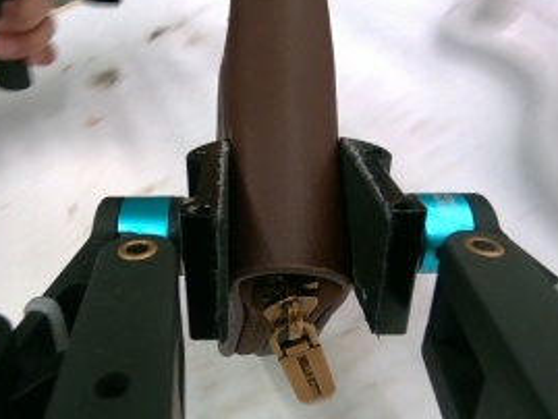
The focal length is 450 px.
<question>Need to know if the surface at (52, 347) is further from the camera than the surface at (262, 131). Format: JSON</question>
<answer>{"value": false}</answer>
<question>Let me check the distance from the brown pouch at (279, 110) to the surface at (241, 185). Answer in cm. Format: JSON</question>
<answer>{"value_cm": 2}</answer>
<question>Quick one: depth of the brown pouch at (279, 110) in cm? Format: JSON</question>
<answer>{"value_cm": 10}</answer>
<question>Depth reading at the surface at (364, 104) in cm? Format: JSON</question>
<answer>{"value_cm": 26}</answer>
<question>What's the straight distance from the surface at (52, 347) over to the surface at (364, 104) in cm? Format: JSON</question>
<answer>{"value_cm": 23}</answer>
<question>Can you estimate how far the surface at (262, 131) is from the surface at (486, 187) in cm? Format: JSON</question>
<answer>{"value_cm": 14}</answer>
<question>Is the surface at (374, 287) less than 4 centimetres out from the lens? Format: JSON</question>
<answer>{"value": false}</answer>
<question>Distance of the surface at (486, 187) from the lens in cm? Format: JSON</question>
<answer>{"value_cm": 21}</answer>
